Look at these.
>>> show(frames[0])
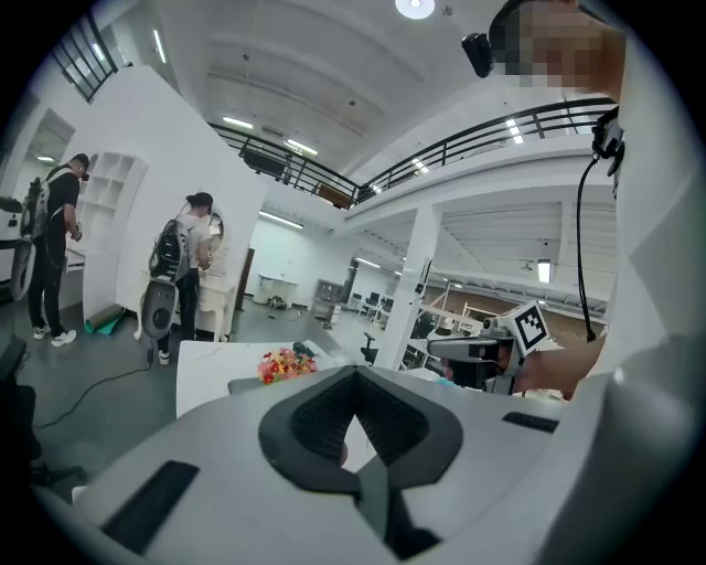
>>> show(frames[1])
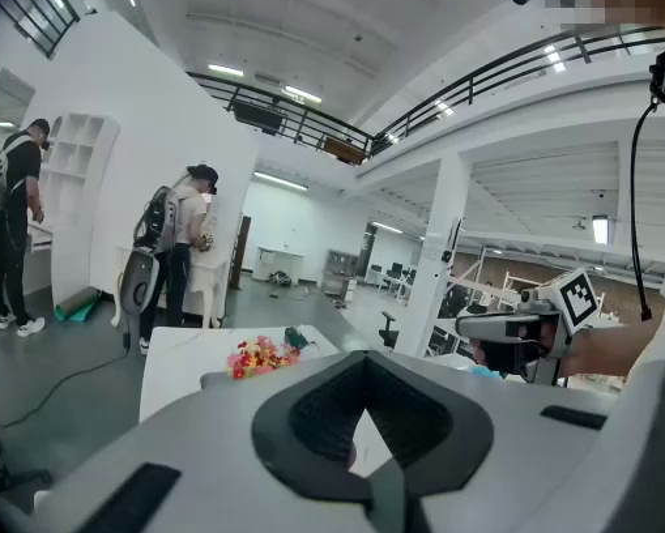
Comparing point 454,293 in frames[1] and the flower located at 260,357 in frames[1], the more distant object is point 454,293 in frames[1].
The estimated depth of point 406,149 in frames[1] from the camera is 2.23 meters.
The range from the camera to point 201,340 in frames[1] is 0.66 meters.
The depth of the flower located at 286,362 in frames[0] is 0.43 meters.
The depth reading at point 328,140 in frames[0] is 4.58 meters.
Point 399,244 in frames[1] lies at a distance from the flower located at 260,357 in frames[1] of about 5.56 meters.
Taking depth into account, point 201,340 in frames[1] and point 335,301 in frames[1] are 4.12 meters apart.
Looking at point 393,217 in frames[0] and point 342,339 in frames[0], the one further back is point 342,339 in frames[0].
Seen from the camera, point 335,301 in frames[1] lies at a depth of 4.71 meters.
